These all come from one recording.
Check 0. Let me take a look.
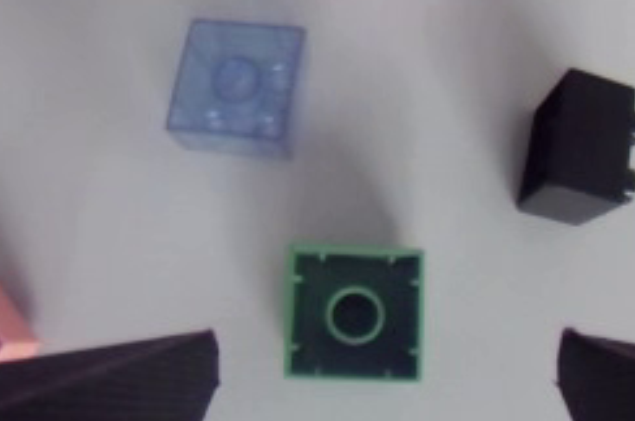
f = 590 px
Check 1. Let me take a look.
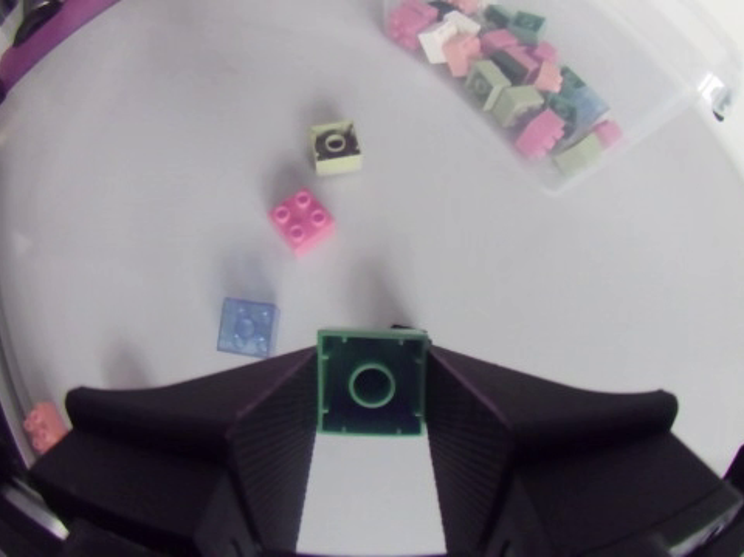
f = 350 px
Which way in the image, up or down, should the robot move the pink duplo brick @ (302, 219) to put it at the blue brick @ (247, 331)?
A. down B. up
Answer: A. down
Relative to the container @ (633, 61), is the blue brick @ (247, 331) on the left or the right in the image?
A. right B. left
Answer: B. left
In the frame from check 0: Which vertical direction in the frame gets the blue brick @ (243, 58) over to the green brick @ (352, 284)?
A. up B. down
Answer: B. down
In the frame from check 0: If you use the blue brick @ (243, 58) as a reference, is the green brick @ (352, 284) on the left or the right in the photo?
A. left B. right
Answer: B. right
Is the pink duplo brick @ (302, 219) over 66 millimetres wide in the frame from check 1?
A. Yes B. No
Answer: B. No
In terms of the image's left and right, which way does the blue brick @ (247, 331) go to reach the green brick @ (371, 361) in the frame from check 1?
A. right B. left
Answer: A. right
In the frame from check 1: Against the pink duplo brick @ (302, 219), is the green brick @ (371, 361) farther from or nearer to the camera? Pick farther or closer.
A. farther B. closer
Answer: B. closer
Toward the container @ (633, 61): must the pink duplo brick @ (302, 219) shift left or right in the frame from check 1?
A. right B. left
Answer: A. right
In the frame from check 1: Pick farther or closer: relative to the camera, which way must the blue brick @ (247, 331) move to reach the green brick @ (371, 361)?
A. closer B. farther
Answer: A. closer
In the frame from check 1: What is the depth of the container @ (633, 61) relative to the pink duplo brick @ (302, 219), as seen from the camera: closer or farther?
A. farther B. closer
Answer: B. closer
